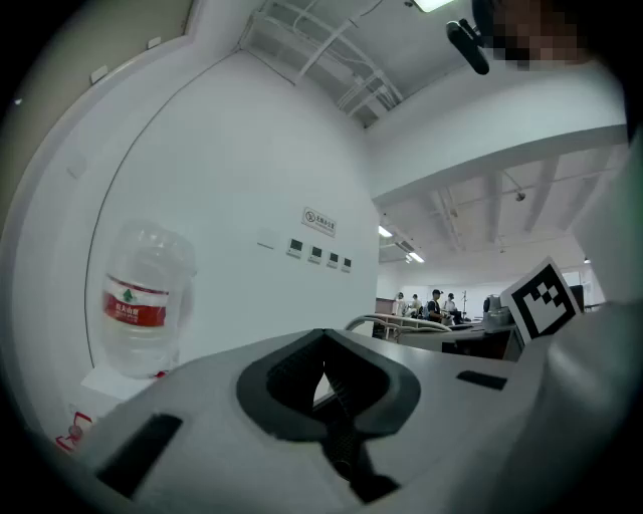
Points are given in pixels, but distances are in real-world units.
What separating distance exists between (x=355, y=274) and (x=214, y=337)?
35.93 inches

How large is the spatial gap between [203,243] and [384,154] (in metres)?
1.781

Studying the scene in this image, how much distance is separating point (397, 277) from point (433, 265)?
4.368ft

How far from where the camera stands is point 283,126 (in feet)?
2.770

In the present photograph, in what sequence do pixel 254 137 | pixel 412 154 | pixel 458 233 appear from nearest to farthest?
pixel 254 137
pixel 412 154
pixel 458 233

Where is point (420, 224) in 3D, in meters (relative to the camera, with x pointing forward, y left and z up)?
(3.539, -2.625, 0.854)

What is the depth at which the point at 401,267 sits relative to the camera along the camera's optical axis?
15.678 feet

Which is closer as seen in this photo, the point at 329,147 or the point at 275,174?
the point at 275,174

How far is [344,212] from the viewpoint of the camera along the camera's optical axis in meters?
1.084

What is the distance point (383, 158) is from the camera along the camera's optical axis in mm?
1382

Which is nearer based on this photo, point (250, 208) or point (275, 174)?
point (250, 208)

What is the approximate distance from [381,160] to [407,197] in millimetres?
512

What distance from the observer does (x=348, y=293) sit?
1.006 m

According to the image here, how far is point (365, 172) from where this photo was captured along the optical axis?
1.380 meters

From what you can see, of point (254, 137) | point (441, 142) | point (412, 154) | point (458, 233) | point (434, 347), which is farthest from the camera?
point (458, 233)

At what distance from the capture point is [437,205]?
279.0 cm

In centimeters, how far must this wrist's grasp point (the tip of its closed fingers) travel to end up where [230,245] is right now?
64.9

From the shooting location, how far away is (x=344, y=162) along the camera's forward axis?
3.889 ft

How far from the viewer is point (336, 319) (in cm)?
91.5

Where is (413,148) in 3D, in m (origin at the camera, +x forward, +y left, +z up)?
(1.115, -0.870, 1.024)

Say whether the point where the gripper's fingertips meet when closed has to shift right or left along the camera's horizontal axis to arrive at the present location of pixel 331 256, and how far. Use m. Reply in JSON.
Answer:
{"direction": "right", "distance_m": 0.057}

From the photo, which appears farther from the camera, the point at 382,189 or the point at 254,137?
the point at 382,189

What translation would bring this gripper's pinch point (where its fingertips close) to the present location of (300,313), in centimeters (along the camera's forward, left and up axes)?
(66.7, 11.4, -25.2)

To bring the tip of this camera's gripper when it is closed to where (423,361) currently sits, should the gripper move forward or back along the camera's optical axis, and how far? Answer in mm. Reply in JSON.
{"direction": "back", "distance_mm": 52}

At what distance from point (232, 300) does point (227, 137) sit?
2.774 ft

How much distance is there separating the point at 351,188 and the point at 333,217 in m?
0.390

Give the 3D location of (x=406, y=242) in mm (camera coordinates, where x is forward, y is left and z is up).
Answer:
(3981, -2438, 407)
